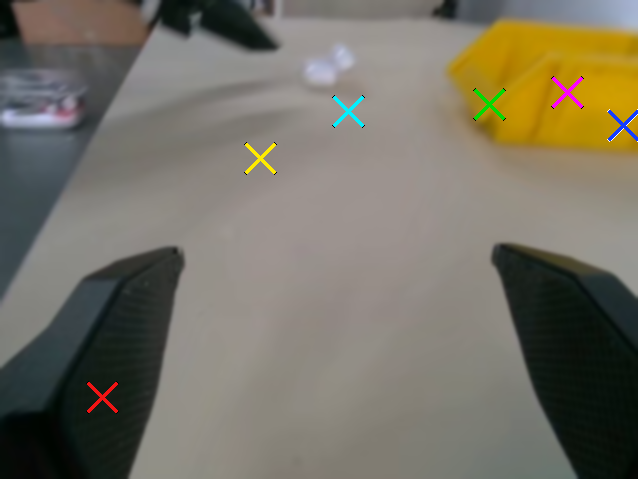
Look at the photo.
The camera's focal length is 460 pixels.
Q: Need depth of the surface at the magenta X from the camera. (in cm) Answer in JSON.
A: {"answer_cm": 34.9}
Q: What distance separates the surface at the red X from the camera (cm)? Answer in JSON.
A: {"answer_cm": 6.4}
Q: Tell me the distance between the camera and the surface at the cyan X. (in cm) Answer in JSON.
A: {"answer_cm": 41.9}
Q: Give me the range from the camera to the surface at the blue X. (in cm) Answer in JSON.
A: {"answer_cm": 37.0}
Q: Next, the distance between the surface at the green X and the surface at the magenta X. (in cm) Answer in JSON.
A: {"answer_cm": 6.1}
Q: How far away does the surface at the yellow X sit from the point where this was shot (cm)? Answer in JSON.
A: {"answer_cm": 33.3}
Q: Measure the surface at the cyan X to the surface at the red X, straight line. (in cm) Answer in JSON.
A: {"answer_cm": 38.7}
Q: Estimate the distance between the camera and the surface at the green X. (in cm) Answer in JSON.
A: {"answer_cm": 35.1}
